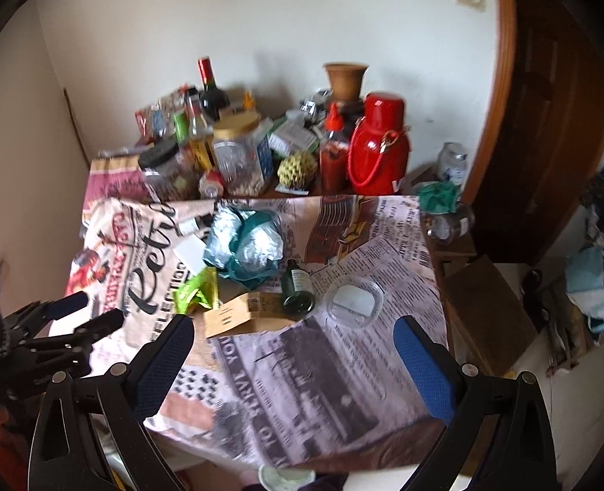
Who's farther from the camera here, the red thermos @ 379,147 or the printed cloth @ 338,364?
My answer is the red thermos.
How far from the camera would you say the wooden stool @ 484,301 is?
The depth is 55.7 cm.
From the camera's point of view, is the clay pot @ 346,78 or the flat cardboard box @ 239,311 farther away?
The clay pot sits farther back.
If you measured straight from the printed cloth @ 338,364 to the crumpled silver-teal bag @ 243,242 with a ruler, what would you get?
Around 20.0 cm, point to point.
